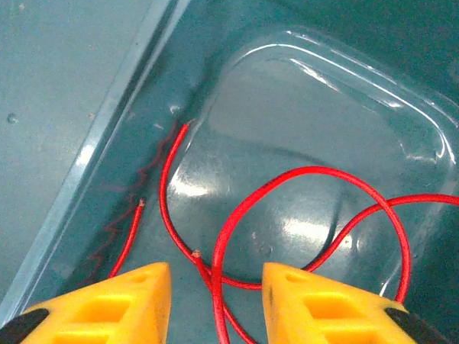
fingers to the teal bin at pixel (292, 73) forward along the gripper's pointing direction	92 millimetres
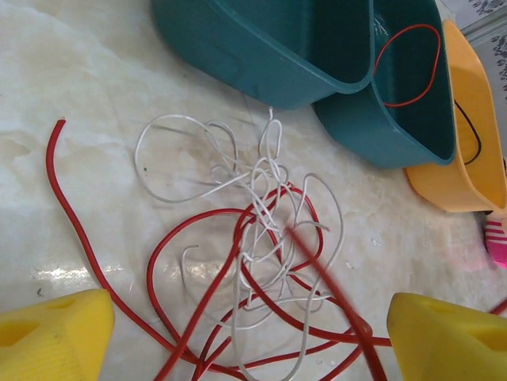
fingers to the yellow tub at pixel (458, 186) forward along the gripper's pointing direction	239 millimetres
